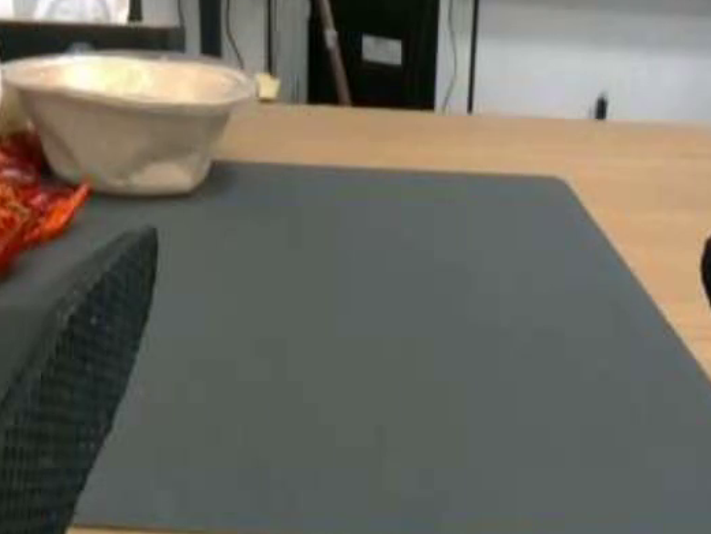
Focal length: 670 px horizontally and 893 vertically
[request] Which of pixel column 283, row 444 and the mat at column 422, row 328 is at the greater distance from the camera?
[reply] The mat at column 422, row 328, I'd say.
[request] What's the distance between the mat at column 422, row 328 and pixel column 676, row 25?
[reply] ~117.3 inches
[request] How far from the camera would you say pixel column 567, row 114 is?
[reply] Estimated at 118.6 inches.
